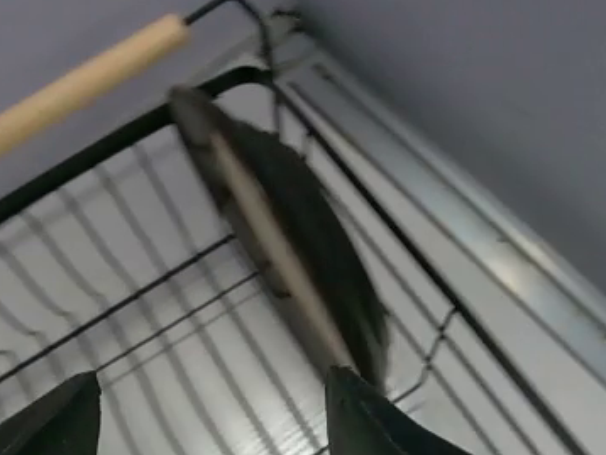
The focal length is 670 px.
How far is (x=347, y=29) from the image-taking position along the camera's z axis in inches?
22.43

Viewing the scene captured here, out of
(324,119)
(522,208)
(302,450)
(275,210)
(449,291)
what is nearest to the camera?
(275,210)

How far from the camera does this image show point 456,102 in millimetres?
499

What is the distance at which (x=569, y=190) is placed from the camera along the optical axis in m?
0.447

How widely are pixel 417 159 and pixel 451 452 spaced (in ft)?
1.541

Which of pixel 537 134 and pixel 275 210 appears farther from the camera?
pixel 537 134

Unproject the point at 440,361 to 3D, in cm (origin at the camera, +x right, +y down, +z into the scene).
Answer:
(9.4, 9.2, 46.3)

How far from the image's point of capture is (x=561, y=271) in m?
0.486

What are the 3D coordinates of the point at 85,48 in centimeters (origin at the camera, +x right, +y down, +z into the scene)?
(-16.8, -13.8, 51.7)

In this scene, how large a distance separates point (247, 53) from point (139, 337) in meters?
0.272

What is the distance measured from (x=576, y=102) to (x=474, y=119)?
10.1cm

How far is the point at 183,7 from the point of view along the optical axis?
550 mm

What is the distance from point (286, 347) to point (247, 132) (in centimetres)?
22.8

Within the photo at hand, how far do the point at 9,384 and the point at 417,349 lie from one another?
310 mm

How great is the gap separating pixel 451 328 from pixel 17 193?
305 millimetres

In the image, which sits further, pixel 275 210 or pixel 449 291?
pixel 449 291

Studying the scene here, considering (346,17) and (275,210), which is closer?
(275,210)

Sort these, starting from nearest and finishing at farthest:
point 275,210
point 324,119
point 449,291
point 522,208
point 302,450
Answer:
1. point 275,210
2. point 449,291
3. point 302,450
4. point 522,208
5. point 324,119

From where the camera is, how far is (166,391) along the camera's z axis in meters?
0.473

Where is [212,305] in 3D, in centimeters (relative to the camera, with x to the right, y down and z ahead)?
(-6.9, 6.0, 50.5)

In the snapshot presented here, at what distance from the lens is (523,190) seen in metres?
0.492

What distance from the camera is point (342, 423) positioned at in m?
0.127

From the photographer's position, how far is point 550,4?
1.205ft
